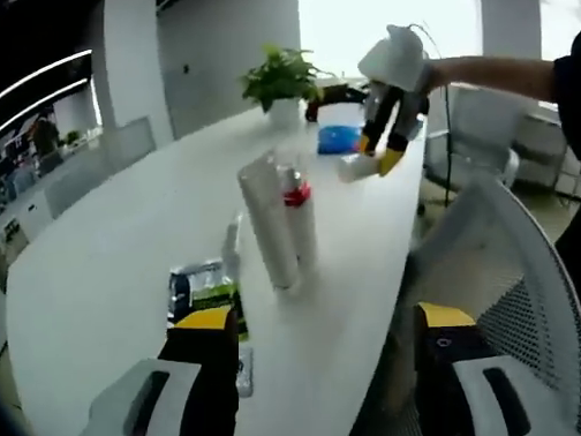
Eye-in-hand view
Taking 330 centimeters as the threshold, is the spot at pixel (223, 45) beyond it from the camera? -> no
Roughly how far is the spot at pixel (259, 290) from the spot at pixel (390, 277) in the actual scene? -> 17.8 centimeters
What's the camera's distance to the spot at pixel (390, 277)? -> 30.6 centimeters
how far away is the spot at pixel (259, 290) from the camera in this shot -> 32.5 centimeters
